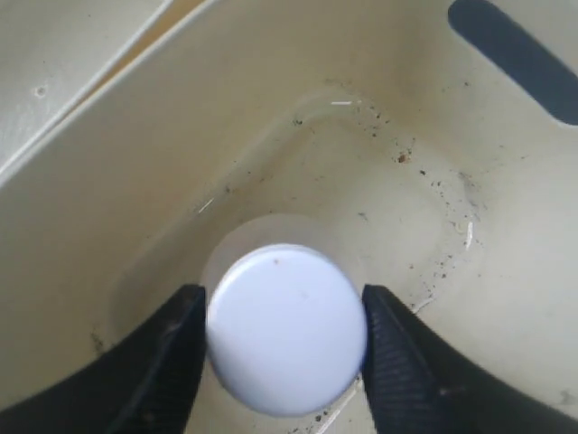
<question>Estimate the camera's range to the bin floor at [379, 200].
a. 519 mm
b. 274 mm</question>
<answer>b. 274 mm</answer>
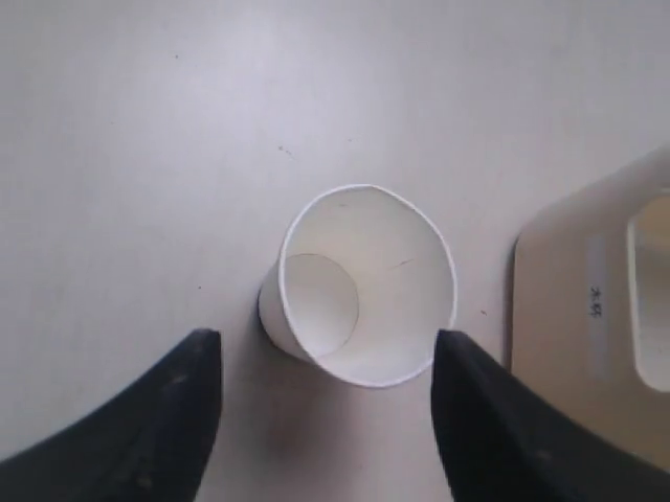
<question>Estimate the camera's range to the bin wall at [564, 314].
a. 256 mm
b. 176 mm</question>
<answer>a. 256 mm</answer>
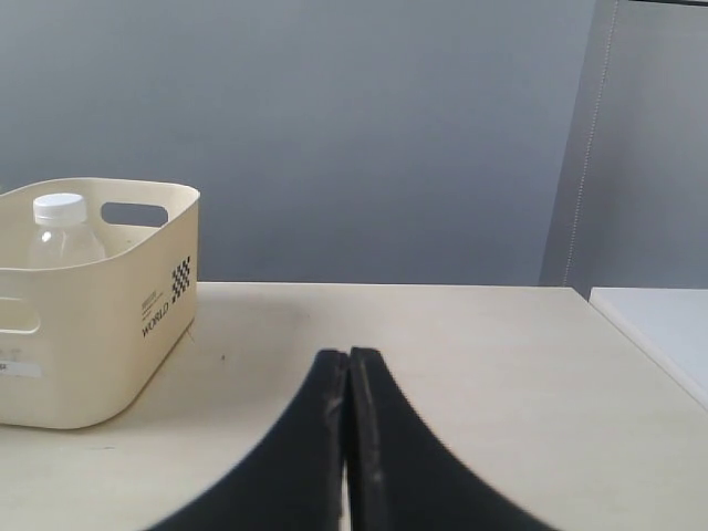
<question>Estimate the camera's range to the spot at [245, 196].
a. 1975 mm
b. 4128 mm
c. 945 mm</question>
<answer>c. 945 mm</answer>
